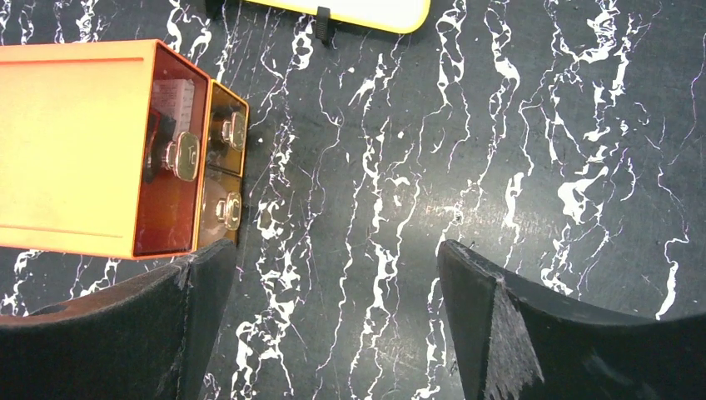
Q: How far is point 296,327 from where the picture was taken in centimetres? Answer in JSON.
A: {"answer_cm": 37.9}
Q: How far is point 310,342 from where the picture was taken in centimetres? Answer in JSON.
A: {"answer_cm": 37.4}
Q: How far is point 271,233 from where the picture was taken in centimetres? Answer in JSON.
A: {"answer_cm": 39.2}
Q: How far is point 586,159 from where the picture was taken in centimetres? Answer in JSON.
A: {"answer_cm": 33.5}
Q: How far is point 593,300 from where the picture was taken in centimetres? Answer in JSON.
A: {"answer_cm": 32.5}
Q: How far is point 652,42 from where the picture was taken in centimetres? Answer in JSON.
A: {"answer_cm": 33.1}
